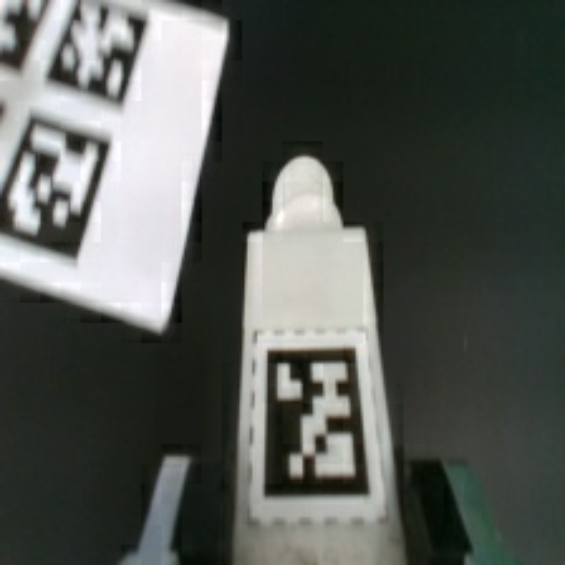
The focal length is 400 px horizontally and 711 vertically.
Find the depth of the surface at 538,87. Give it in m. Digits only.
0.286
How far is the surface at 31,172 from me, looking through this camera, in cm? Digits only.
21.8
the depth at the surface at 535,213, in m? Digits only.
0.249
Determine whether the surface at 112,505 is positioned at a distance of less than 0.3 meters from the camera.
yes
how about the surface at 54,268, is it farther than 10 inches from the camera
no
